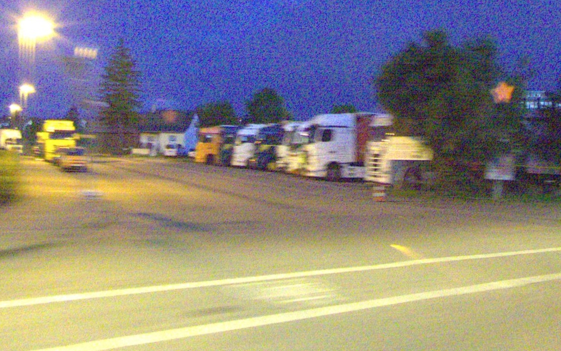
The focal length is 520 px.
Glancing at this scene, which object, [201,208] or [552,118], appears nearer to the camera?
[201,208]

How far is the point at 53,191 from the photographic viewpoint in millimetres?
17066

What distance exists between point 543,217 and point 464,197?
4.82 metres

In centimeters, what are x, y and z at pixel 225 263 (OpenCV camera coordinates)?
(-82, 128, 788)

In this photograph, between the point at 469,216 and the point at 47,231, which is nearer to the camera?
the point at 47,231

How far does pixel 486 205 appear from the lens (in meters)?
19.0

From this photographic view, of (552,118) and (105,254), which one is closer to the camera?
(105,254)

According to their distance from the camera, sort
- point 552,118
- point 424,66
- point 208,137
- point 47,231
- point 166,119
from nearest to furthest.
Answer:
point 47,231, point 424,66, point 552,118, point 208,137, point 166,119

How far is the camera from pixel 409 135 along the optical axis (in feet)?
76.0

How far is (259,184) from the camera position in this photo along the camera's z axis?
87.2ft

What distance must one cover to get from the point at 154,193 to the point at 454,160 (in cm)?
1216

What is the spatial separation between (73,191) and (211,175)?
16042mm

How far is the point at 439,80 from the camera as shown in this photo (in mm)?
22603

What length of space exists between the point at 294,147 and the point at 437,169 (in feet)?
35.3

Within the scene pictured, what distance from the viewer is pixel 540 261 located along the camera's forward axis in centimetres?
856

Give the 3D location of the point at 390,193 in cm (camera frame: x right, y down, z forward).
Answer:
(478, 74, 2253)

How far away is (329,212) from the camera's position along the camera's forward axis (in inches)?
600

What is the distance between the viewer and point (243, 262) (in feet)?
26.5

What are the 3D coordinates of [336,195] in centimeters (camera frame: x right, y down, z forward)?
(233, 81, 2167)

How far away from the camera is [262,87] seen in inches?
2512

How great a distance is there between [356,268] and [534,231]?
7033 millimetres

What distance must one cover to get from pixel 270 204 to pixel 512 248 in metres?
8.50

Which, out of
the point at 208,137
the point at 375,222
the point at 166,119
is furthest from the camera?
the point at 166,119
